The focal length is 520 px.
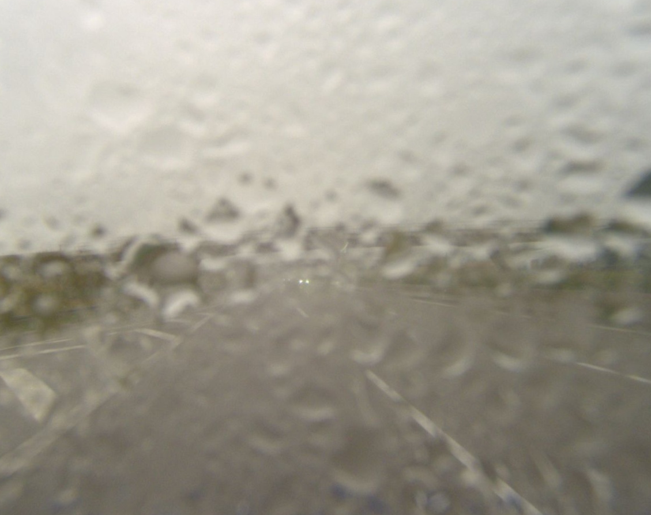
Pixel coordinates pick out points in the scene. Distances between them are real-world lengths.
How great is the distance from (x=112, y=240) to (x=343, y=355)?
64.7m

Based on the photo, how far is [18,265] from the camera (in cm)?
6248

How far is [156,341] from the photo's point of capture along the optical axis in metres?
14.1

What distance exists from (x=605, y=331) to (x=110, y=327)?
1728 cm

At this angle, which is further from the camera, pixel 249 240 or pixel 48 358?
pixel 249 240

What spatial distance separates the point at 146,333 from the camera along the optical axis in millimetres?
16462

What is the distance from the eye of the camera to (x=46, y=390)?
786cm

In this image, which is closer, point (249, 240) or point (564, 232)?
point (249, 240)

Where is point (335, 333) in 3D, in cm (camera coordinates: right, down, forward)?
(15, 213, 1455)

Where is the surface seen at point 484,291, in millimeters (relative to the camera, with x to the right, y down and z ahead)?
(7036, 1609, 25188)

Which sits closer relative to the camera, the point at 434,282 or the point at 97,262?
the point at 434,282

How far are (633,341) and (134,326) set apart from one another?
53.2 feet

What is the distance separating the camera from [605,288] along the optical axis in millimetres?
16736

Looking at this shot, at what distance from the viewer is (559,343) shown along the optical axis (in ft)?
40.5

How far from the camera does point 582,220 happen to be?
74671 mm

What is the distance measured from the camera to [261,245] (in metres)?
71.4

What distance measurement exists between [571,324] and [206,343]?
10601mm

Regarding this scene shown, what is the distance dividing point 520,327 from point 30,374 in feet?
42.2

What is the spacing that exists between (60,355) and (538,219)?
71335mm

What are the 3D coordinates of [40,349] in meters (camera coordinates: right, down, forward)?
(-7.82, 2.49, 13.32)

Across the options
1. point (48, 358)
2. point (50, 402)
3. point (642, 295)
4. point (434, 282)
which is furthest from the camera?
point (434, 282)

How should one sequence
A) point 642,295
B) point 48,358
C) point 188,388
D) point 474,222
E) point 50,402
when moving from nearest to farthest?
point 50,402 < point 188,388 < point 48,358 < point 642,295 < point 474,222

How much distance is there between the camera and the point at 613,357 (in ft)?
33.9
